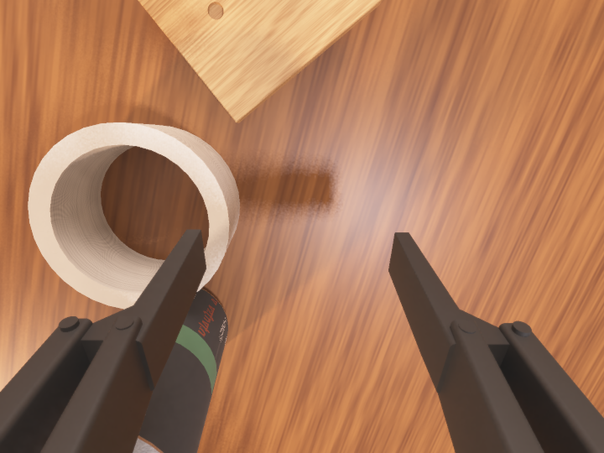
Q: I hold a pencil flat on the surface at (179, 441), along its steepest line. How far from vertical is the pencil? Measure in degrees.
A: 0°
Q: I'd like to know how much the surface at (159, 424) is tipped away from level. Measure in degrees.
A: 90°
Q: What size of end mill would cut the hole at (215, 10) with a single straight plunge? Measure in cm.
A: 0.8 centimetres
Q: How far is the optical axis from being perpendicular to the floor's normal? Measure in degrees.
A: 74°
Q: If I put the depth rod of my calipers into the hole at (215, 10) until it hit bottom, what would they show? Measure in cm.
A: 0.4 centimetres
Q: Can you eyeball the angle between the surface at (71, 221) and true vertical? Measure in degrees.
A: 0°
